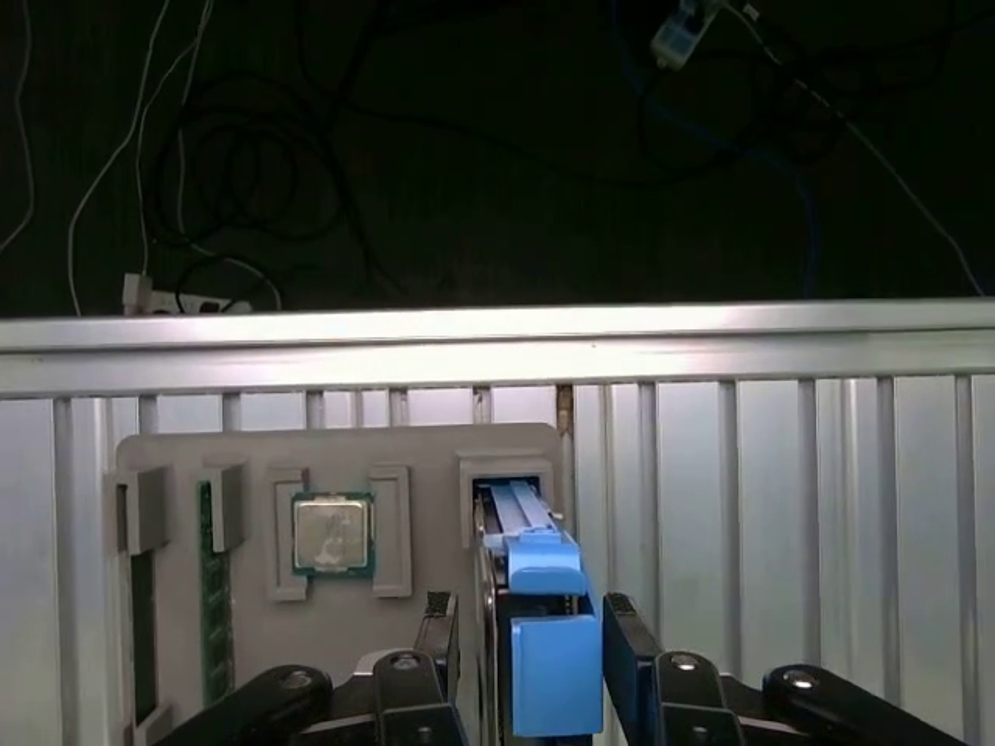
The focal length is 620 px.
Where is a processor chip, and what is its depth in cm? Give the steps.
Position in the image: (331, 533)
Edges: (332, 496), (332, 574)
Span in the image = 574 - 496 = 78 px
True span ≈ 3.5 cm
Depth = focal length * true span / span in the image = 620 * 3.5 / 78 = 27.8 cm
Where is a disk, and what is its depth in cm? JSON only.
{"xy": [552, 653], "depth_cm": 13.6}
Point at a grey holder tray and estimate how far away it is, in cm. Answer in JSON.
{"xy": [420, 451], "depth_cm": 28.5}
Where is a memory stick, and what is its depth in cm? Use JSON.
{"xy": [207, 575], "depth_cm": 25.9}
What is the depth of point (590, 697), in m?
0.14
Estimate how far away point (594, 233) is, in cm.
113.0
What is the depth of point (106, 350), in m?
0.29
